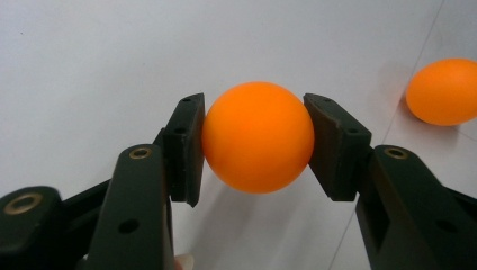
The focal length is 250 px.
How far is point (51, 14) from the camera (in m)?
0.18
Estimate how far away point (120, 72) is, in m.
0.16
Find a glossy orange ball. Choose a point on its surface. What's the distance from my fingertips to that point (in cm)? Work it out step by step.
Where the fingertips would meet: pixel (249, 124), depth ≈ 10.8 cm
Glossy orange ball: pixel (257, 135), depth ≈ 7.7 cm
Ahead = object depth − fingertip depth = 7.7 − 10.8 = -3.1 cm
Right of the fingertips ≈ 0.1 cm
Down from the fingertips ≈ 0.5 cm
Total distance = √(ahead² + right² + down²) = √((-3.1)² + 0.1² + 0.5²) = 3.1 cm
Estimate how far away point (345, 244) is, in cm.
12.7
